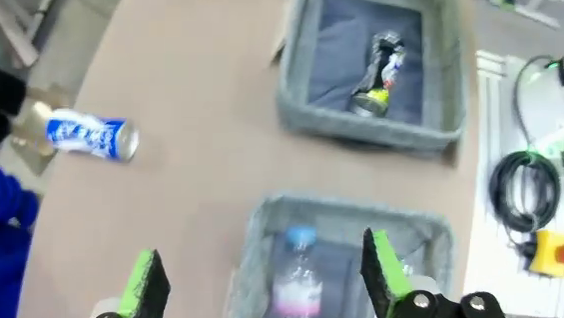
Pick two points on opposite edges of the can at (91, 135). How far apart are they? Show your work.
True size ≈ 4.8 cm
Edge pixels: (89, 152), (95, 116)
Size in pixels = √((95 − 89)² + (152 − 116)²) = 36 px
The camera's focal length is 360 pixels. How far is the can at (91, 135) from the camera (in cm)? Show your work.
Depth = focal length × true size / size in pixels = 360 × 4.8 / 36 = 48.0 cm
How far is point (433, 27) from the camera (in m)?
0.48
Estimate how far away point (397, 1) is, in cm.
50.0
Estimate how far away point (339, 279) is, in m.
0.40
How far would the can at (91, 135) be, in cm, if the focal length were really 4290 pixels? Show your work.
Depth = focal length × true size / size in pixels = 4290 × 4.8 / 36 = 572.0 cm
